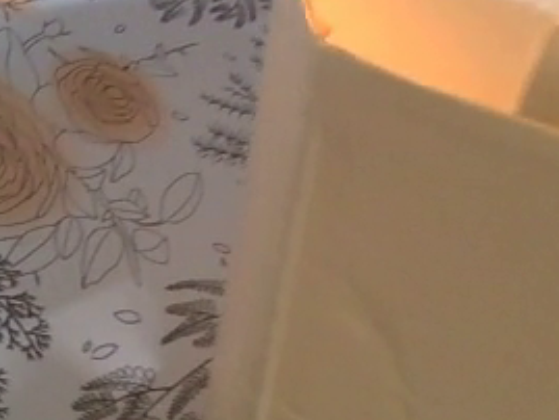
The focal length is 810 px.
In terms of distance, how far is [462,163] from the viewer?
0.215 feet

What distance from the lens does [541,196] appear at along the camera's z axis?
0.064 metres

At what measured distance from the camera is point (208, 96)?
0.743ft

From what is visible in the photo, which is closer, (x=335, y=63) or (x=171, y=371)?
(x=335, y=63)

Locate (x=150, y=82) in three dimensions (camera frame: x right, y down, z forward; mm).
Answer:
(-33, -33, 215)

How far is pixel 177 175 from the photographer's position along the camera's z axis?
0.201m

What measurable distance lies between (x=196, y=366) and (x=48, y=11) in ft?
0.326

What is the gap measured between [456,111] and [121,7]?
0.179m

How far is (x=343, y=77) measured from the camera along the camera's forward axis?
0.215ft

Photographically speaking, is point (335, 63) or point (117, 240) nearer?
point (335, 63)

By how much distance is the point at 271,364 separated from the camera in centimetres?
7.9

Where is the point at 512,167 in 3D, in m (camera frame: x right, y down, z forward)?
(0.019, -0.003, 0.064)

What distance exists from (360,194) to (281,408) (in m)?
0.025

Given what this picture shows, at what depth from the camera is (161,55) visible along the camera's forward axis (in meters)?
0.224

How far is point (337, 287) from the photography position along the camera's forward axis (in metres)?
0.074

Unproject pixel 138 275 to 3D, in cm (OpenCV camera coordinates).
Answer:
(-3.0, 1.4, 17.5)

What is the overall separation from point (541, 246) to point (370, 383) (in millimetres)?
22

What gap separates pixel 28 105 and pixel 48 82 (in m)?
0.011

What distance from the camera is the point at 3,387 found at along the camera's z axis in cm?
14.3

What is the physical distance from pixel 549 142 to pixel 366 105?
15 millimetres
